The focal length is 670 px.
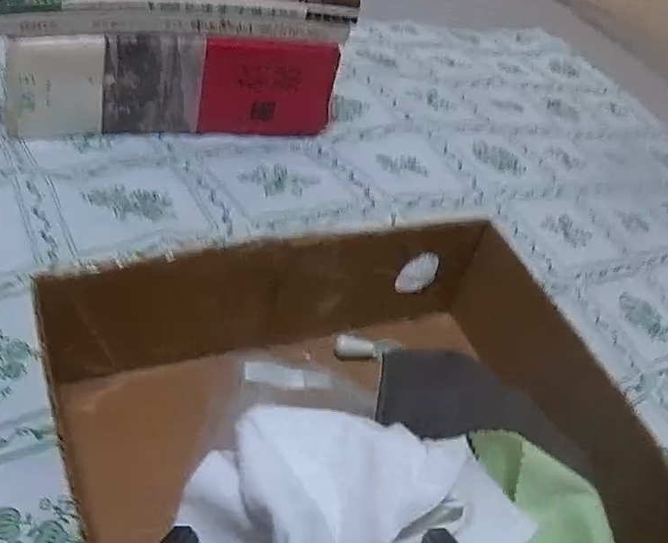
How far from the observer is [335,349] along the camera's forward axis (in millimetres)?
313

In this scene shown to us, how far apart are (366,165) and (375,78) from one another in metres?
0.152

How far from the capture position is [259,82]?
0.434 metres

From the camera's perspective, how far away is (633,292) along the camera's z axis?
0.447 m

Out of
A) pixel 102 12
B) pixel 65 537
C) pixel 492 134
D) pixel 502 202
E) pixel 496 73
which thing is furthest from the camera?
pixel 496 73

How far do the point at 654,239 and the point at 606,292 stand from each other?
132 mm

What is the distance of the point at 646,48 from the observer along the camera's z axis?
41.47 inches

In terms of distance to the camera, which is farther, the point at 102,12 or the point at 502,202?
the point at 502,202

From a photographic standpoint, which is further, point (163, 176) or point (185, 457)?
point (163, 176)

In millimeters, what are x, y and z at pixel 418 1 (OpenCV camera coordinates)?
(111, -359, 822)

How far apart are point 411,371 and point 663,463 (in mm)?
113

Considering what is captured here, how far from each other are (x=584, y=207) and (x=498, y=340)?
245 millimetres

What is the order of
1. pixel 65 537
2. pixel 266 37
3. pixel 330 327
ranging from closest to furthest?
1. pixel 65 537
2. pixel 330 327
3. pixel 266 37

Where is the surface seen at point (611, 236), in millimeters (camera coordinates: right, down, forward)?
(218, -33, 495)

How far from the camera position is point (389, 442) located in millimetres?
189

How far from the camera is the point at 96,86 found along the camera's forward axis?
397mm

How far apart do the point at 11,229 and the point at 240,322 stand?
0.471ft

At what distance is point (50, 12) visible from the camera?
356 millimetres

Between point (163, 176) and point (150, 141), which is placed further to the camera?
point (150, 141)

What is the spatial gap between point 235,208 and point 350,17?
0.156 meters

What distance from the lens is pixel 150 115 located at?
423 mm

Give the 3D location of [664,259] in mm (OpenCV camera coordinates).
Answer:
(271, -18, 501)

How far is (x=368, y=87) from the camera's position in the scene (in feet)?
1.817
